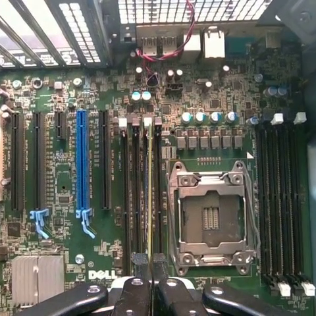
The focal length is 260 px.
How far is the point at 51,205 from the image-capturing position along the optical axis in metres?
0.233

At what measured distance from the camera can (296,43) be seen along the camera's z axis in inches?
10.00

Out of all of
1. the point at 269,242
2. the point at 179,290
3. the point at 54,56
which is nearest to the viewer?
the point at 179,290

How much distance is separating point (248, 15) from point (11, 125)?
0.220 m

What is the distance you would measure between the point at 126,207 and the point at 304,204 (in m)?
0.163

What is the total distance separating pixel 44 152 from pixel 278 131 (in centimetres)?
21.6

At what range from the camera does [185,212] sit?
0.237 metres

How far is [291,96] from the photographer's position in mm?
253

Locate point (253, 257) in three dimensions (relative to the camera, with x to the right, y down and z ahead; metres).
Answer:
(0.086, 0.090, 0.239)

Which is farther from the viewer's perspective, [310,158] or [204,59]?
[310,158]

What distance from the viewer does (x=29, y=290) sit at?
21.8 cm

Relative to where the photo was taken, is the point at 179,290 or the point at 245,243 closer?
the point at 179,290

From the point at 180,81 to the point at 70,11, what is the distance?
0.119 meters

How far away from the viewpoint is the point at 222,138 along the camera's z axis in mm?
240

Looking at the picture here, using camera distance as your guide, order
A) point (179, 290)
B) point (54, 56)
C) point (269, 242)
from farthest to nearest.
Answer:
1. point (269, 242)
2. point (54, 56)
3. point (179, 290)

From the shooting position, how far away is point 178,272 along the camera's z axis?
9.23 inches

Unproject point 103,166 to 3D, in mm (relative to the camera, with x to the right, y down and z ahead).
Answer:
(-49, 8, 230)

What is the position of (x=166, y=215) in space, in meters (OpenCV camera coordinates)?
(0.007, 0.053, 0.237)

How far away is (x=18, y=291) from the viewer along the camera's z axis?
0.217 m

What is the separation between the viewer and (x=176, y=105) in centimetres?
24.5

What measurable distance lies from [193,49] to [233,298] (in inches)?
7.61

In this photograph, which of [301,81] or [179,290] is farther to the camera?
[301,81]
